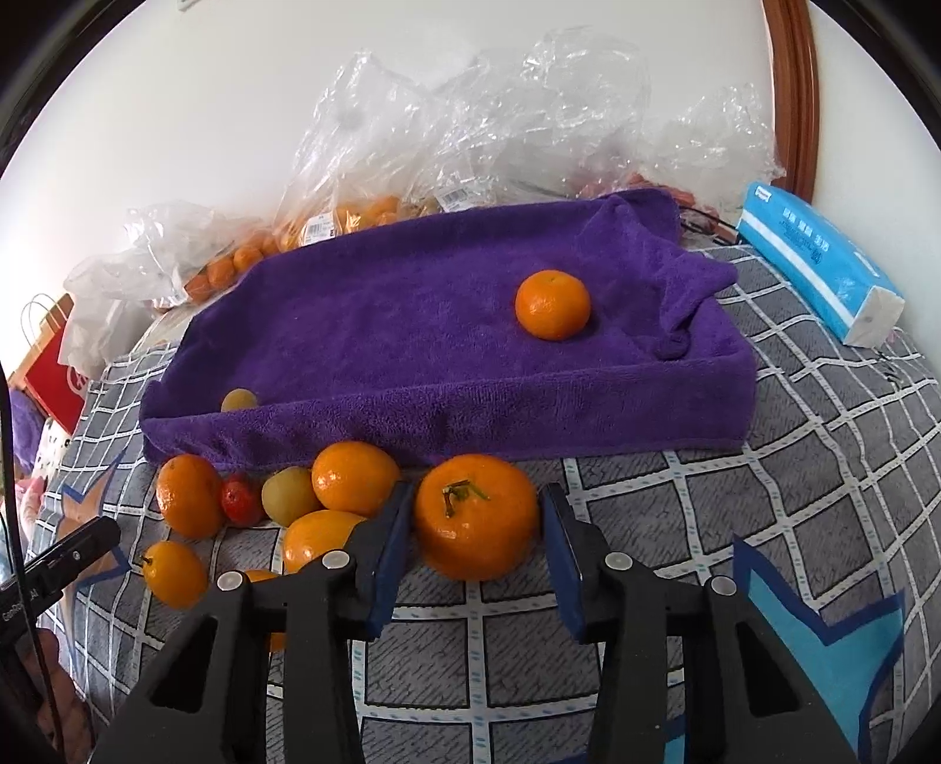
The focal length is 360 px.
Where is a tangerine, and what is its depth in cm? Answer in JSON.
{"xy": [553, 303], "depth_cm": 17.3}
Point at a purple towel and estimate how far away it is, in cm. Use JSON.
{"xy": [390, 338], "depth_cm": 21.2}
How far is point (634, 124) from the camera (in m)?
0.214
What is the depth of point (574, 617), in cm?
6.6
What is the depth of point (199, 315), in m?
0.213
